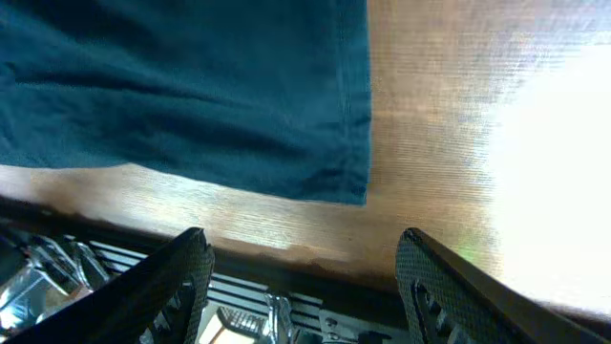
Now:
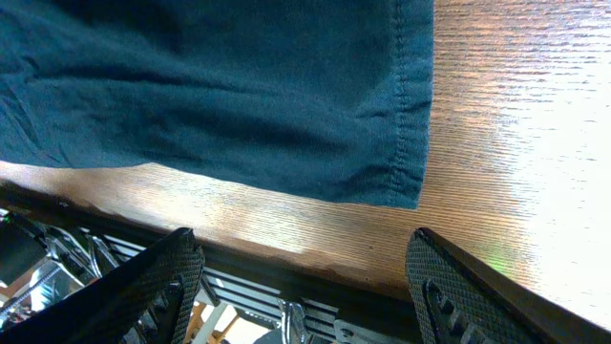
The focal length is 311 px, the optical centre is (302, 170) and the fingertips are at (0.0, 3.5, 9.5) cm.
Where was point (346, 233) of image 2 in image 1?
[328, 226]
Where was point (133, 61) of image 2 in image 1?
[114, 71]
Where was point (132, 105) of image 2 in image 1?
[112, 111]
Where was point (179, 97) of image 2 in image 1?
[157, 105]
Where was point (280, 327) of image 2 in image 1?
[267, 323]
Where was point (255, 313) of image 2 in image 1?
[242, 312]
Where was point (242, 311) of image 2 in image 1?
[229, 311]
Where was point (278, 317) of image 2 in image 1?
[265, 314]
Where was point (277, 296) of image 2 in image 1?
[264, 292]
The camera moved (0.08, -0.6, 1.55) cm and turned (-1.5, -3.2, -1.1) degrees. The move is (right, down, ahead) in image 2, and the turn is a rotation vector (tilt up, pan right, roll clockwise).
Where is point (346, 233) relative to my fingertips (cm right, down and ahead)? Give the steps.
Same point in image 1: (328, 226)
Lens distortion: small
Without the rotation = (328, 226) rotated by (1.5, 3.2, 1.1) degrees = (344, 219)
Disparity in y = 219 − 233 = -14 px
Pixels from centre = 219 − 170 = 49 px
Depth = (focal length × move down − pixels from centre × move ahead) ÷ disparity = (311 × (-0.6) − 49 × 1.55) ÷ (-14) = (-186.6 − 75.95) ÷ (-14) = -262.55 ÷ (-14) = 18.8 cm
Right of the camera = (x − centre x) × depth ÷ focal length = (346 − 302) × 18.8 ÷ 311 = 2.7 cm
Down from the camera = (y − centre y) × depth ÷ focal length = (233 − 170) × 18.8 ÷ 311 = 3.8 cm
From the fingertips = (right, down, depth) − fingertips = (2.7, 3.8, 18.8) − (0.0, 3.5, 9.5) = (2.7, 0.3, 9.3) cm
Would the fingertips close on that exact spot? no
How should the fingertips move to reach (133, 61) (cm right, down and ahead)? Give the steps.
Same point in image 1: (114, 71)
Lens distortion: small
Without the rotation = (114, 71) rotated by (1.5, 3.2, 1.1) degrees = (137, 62)
Disparity in x = 137 − 133 = 4 px, too small to triangulate
Depth by eye ≈ 17.0 cm
Right of the camera ≈ -9.4 cm
Down from the camera ≈ -6.0 cm
From the fingertips = (right, down, depth) − fingertips = (-9.4, -6.0, 17.0) − (0.0, 3.5, 9.5) = (-9.4, -9.5, 7.5) cm
Would the fingertips close on that exact spot? no
